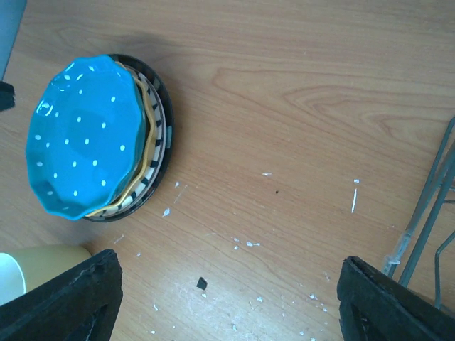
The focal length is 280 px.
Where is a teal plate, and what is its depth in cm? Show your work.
Pixel: (84, 149)
Opposite edges: (60, 215), (112, 60)
Apparent size = sqrt((112 - 60)^2 + (215 - 60)^2) = 163 px
Actual size ≈ 19.0 cm
Distance from the camera = focal length * actual size / apparent size = 280 * 19.0 / 163 = 32.6 cm
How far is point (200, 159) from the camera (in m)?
0.340
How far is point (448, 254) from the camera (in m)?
0.240
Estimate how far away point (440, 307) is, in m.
0.240
